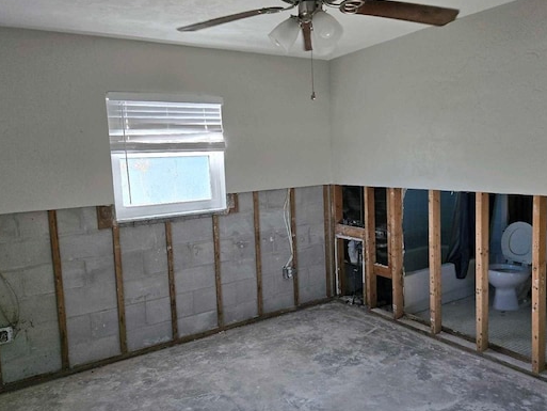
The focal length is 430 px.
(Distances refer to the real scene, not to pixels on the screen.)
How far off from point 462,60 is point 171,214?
258 cm

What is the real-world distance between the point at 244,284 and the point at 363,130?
1.83m

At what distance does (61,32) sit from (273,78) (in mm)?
1775

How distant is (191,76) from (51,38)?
3.39 ft

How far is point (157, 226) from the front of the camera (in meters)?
3.59

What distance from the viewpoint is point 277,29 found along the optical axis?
1.79m

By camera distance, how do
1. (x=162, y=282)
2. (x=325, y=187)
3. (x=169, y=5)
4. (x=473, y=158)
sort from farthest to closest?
(x=325, y=187)
(x=162, y=282)
(x=473, y=158)
(x=169, y=5)

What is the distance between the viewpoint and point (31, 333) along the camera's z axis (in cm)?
317

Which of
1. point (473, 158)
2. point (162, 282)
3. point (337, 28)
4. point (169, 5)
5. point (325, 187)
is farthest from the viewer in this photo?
point (325, 187)

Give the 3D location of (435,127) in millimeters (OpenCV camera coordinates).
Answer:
(1288, -618, 3329)

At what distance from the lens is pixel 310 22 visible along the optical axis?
67.5 inches

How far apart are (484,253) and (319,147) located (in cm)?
191

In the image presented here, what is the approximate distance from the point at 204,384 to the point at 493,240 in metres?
3.39

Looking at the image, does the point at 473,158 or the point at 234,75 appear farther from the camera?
the point at 234,75

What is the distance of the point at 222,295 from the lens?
12.9 ft

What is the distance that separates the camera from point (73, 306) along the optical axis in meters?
3.30

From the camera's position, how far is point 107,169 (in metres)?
3.35

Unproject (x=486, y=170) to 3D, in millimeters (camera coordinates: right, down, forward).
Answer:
(1535, -253, 3005)

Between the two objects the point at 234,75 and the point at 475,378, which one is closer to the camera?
the point at 475,378

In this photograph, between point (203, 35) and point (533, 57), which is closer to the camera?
point (533, 57)

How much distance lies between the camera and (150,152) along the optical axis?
3.49 metres

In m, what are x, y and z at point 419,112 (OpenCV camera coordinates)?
(1.20, -0.76, 3.44)

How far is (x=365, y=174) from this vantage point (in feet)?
13.4
